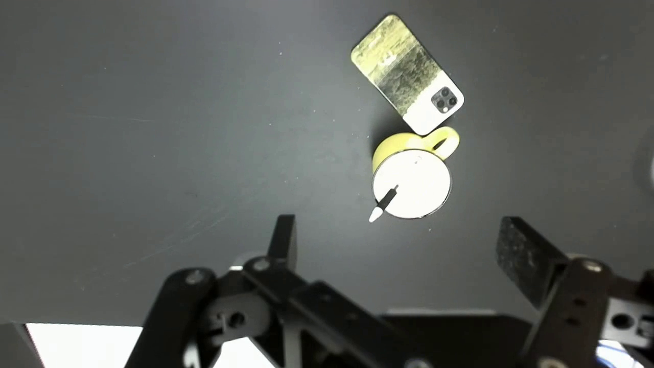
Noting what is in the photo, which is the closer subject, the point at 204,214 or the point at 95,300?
the point at 204,214

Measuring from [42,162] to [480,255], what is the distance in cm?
68.6

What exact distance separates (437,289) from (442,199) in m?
0.232

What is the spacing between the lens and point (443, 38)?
464 mm

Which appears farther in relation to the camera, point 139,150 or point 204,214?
point 204,214

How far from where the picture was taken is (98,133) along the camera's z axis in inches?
21.27

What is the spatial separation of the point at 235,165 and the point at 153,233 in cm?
19.2

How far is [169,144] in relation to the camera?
1.778 ft

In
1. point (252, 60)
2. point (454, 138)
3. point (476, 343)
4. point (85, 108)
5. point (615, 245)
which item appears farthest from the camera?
point (615, 245)

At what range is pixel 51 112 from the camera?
0.530m

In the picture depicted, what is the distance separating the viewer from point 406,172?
1.479 feet

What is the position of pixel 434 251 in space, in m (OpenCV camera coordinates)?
(0.167, 0.104, 0.595)

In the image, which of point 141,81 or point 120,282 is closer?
point 141,81

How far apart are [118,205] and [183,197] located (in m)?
0.108

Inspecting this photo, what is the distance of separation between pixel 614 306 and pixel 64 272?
778 mm

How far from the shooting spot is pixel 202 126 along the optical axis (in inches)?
20.79

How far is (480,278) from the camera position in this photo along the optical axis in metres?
0.614

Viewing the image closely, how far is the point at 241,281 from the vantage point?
11.2 centimetres

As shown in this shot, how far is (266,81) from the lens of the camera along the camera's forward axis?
49.7 centimetres

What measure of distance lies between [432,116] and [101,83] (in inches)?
17.61

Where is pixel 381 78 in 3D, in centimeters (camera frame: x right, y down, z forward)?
(6.7, -13.7, 48.1)

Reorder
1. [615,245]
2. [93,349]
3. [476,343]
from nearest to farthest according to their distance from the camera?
[476,343] < [615,245] < [93,349]

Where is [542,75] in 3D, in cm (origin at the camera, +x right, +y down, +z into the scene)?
(27.2, -14.0, 47.7)
